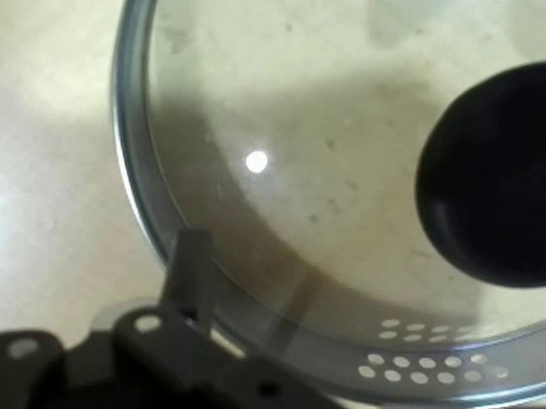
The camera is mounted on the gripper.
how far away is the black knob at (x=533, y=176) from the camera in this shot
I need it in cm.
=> 15.9 centimeters.
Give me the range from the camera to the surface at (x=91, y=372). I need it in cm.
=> 11.1 centimeters.
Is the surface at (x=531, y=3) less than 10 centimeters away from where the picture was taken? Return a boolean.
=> False
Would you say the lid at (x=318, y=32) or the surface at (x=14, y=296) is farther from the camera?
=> The surface at (x=14, y=296).
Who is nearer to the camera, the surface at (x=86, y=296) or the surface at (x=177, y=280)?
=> The surface at (x=177, y=280).
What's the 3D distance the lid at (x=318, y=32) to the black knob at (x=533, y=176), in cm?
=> 9.7 centimeters.
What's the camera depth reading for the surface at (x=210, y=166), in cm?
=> 24.6 centimeters.
